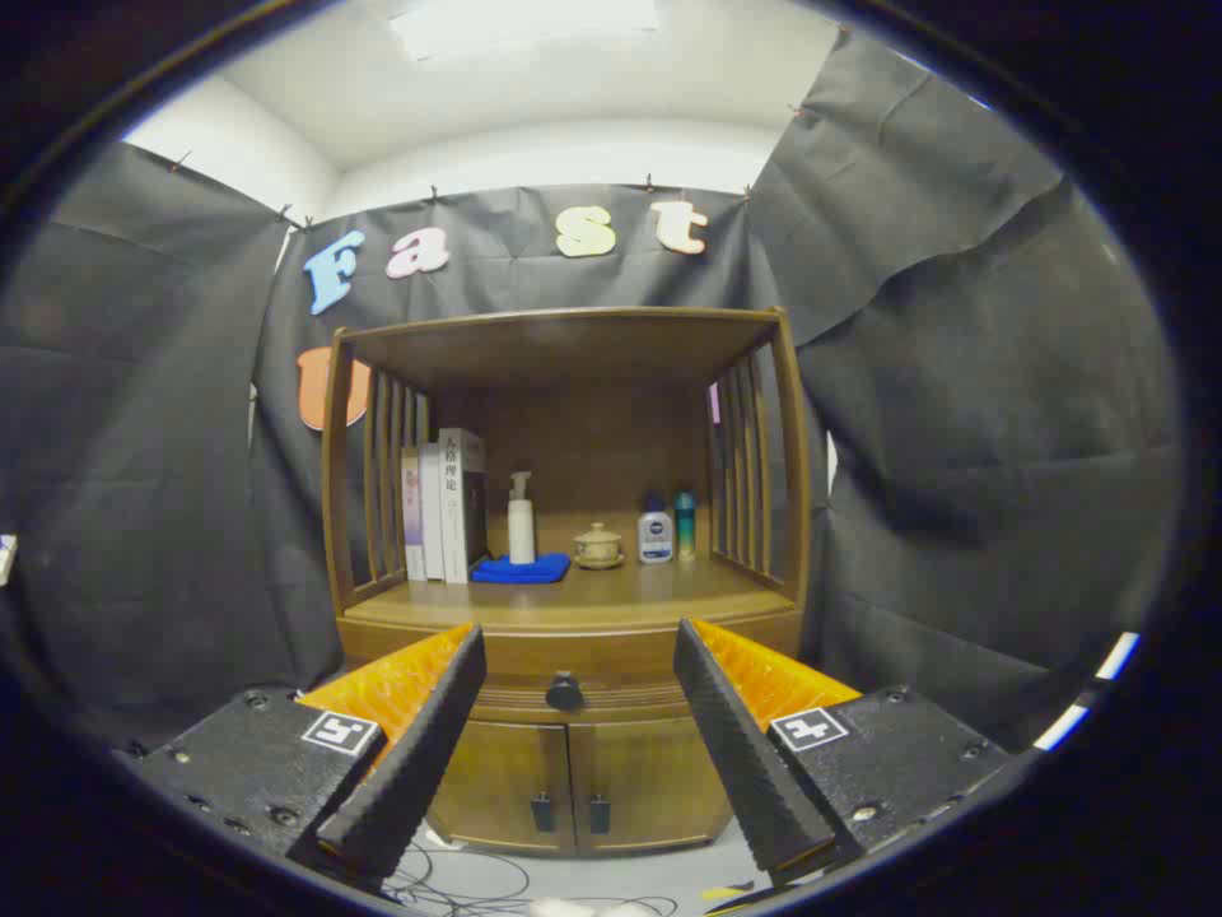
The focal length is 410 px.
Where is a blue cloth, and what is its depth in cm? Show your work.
Pixel: (494, 571)
Edges: (475, 568), (567, 568)
Size in pixels = 567 − 475 = 92 px
True size ≈ 14.3 cm
Distance = focal length × true size / size in pixels = 410 × 14.3 / 92 = 63.7 cm
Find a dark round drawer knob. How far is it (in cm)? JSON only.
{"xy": [561, 692], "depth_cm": 35.3}
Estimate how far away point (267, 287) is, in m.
0.956
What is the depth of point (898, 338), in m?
0.645
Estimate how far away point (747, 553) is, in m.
0.562
